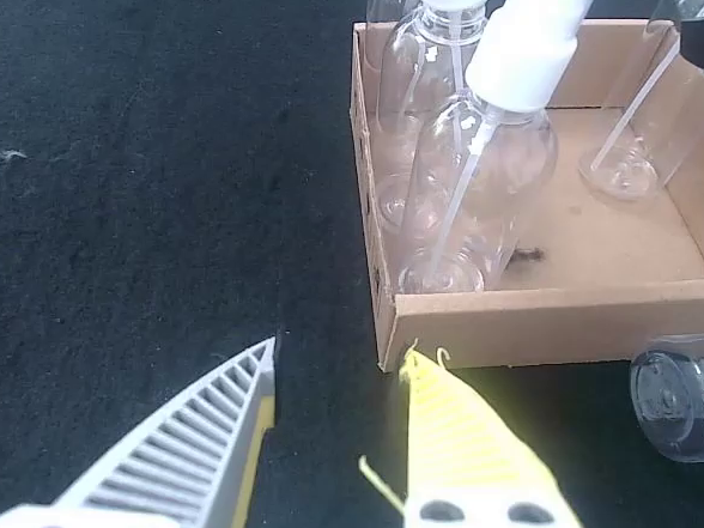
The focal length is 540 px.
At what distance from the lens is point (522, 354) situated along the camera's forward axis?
8.26 inches

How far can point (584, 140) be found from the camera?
0.285 m

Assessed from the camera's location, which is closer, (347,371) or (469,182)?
(469,182)

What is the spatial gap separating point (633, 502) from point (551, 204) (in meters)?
0.130

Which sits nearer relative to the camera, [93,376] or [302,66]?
[93,376]

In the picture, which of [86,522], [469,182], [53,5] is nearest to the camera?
[86,522]

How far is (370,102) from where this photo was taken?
25.4cm

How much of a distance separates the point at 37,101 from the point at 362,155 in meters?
0.188

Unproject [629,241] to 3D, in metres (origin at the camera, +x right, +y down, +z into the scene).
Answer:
(0.126, -0.011, 0.254)

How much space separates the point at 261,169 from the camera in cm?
27.0

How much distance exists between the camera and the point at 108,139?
0.908 feet

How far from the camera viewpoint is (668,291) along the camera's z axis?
0.176 m

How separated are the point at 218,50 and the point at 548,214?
0.209 m

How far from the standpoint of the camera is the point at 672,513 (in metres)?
0.196

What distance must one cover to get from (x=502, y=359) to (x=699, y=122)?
14.3cm

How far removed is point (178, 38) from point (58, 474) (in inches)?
9.72

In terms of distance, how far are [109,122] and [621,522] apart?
11.41 inches

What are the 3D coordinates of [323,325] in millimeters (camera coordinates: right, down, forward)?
(-12, 26, 227)

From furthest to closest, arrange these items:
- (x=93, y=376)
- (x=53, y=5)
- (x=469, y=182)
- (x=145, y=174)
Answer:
1. (x=53, y=5)
2. (x=145, y=174)
3. (x=93, y=376)
4. (x=469, y=182)

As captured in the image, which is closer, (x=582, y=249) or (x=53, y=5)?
(x=582, y=249)

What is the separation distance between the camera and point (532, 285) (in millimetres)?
239

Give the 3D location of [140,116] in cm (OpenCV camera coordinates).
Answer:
(-11.3, -7.9, 28.6)

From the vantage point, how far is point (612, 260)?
248 millimetres
